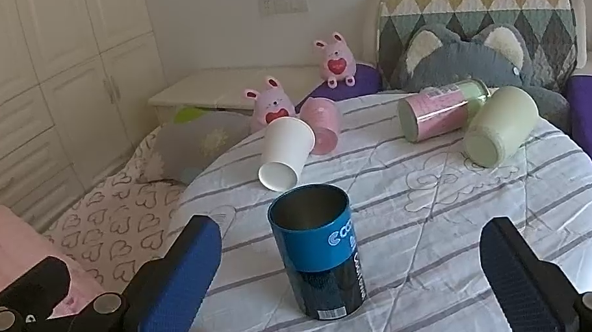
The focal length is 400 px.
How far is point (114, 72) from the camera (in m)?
1.898
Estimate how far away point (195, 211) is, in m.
0.494
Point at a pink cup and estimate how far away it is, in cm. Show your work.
Position in the image: (323, 123)
Opposite edges: (312, 97), (334, 147)
Apparent span = sqrt((334 - 312)^2 + (147 - 97)^2) = 55 px
Actual span ≈ 8.5 cm
Distance from the camera = focal length * actual span / apparent span = 400 * 8.5 / 55 = 61.8 cm
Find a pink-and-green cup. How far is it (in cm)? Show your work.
Position in the image: (441, 107)
Opposite edges: (438, 87), (452, 130)
Apparent span = sqrt((452 - 438)^2 + (130 - 87)^2) = 45 px
Actual span ≈ 6.8 cm
Distance from the camera = focal length * actual span / apparent span = 400 * 6.8 / 45 = 60.4 cm
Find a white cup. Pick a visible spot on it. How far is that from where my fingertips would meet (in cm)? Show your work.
Where the fingertips would meet: pixel (352, 229), depth ≈ 12.9 cm
White cup: pixel (285, 154), depth ≈ 50.8 cm
Ahead = object depth - fingertip depth = 50.8 - 12.9 = 37.9 cm
Right of the fingertips ≈ -8.2 cm
Down from the fingertips ≈ 0.9 cm
Straight-line distance = sqrt(ahead^2 + right^2 + down^2) = sqrt(37.9^2 + (-8.2)^2 + 0.9^2) = 38.8 cm
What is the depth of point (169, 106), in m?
1.725
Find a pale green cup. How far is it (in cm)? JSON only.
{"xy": [500, 125], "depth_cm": 48.0}
